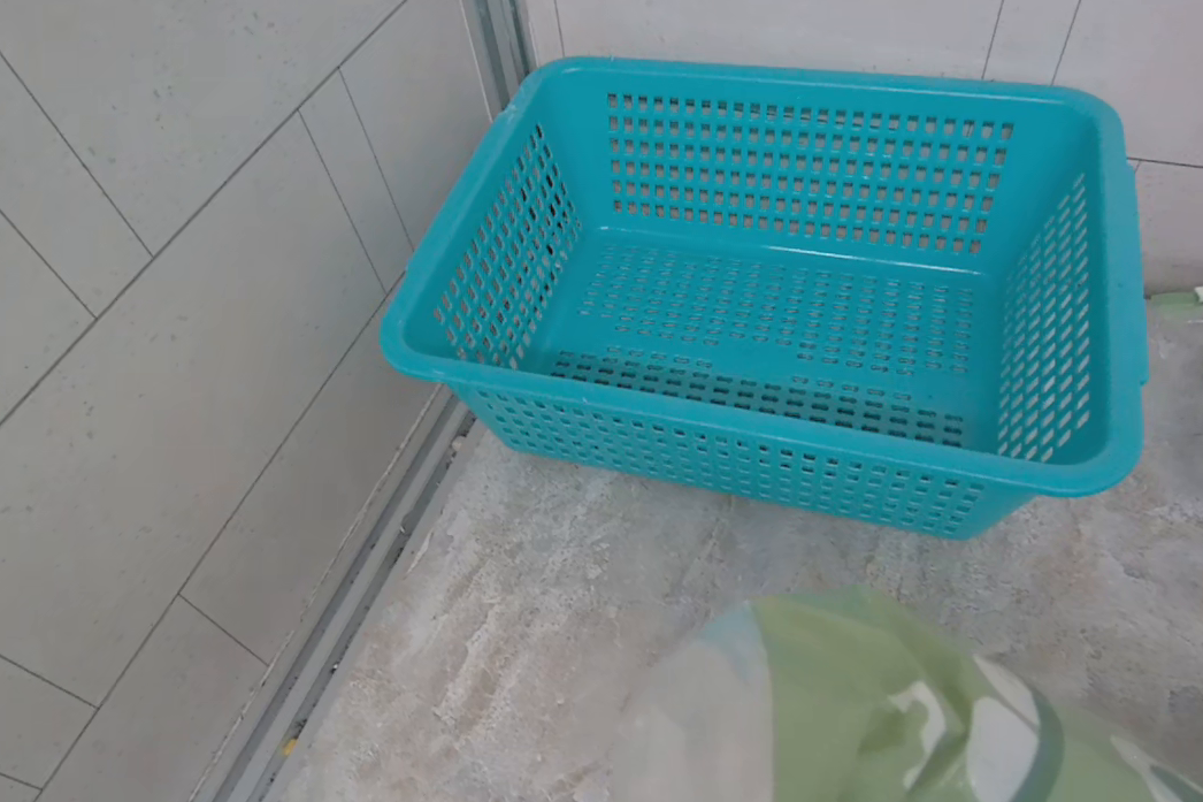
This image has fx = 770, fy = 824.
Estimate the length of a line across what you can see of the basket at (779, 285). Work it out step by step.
True size ≈ 34.7 cm
Edge pixels: (408, 272), (1143, 321)
Apparent size = √((1143 − 408)² + (321 − 272)²) = 737 px
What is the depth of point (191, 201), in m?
0.335
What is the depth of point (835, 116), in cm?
46.7
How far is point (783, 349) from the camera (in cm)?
48.3
